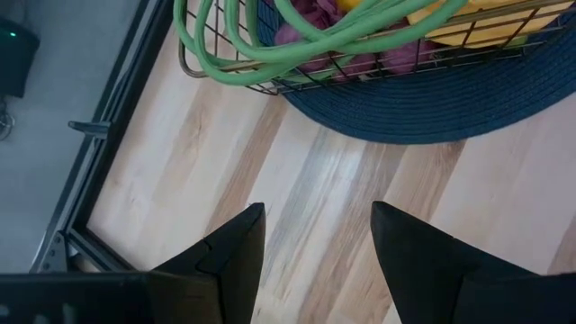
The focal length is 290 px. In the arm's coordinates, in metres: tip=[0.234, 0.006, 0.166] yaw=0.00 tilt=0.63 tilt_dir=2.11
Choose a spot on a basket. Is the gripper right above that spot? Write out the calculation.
Basket: pixel (466, 49)
Going straight down, the gripper lands at: (368, 217)
Offset right in the image ≈ 0.091 m
Offset up in the image ≈ 0.138 m
Image right, in the arm's axes = (cos(yaw), sin(yaw)) = (cos(0.00), sin(0.00)) = (1.000, 0.000)
Image up, in the arm's axes = (-sin(yaw), cos(yaw)) = (0.000, 1.000)
Move = offset right · image right + offset up · image up = 0.091 · (1.000, 0.000) + 0.138 · (0.000, 1.000) = (0.091, 0.138) m
Target = tip + move = (0.234, 0.006) + (0.091, 0.138) = (0.325, 0.144) m
Distance to move = √(0.091² + 0.138²) = 0.165 m
Lined up (within 0.02 m)? 0.165 ≥ 0.02, so no
